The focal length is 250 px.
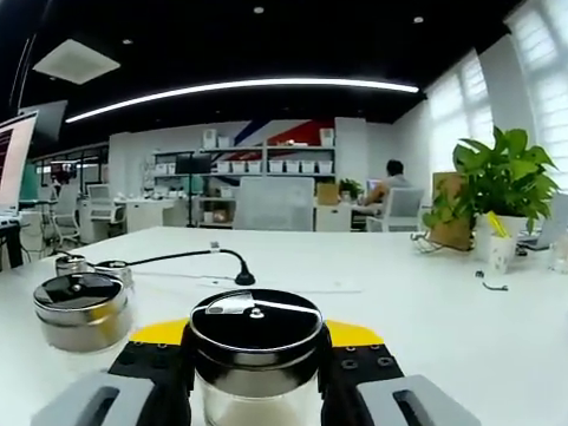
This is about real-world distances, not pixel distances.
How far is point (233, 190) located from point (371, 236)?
14.792 feet

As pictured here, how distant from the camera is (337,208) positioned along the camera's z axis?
2847mm

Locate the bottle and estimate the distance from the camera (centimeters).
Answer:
(256, 398), 7.8 centimeters

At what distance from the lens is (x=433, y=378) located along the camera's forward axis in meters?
0.169

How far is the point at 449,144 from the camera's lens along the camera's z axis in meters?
2.908

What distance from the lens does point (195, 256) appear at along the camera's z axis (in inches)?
23.86

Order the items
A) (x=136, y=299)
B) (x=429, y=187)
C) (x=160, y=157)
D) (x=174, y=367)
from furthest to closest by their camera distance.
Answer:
(x=160, y=157) → (x=429, y=187) → (x=136, y=299) → (x=174, y=367)

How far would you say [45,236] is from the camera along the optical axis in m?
1.650

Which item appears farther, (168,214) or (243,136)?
(243,136)

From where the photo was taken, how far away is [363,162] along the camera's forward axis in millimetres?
4865

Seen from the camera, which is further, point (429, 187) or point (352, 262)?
point (429, 187)

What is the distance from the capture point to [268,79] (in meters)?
3.213

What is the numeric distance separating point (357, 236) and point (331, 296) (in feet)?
1.937

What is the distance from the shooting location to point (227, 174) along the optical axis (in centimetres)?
513.5

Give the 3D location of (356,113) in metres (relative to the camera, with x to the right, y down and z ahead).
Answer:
(1.608, -2.141, 4.978)

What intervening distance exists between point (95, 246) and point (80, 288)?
710 millimetres

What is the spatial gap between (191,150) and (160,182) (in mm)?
992

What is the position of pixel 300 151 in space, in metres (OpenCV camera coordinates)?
(0.350, -1.255, 4.997)
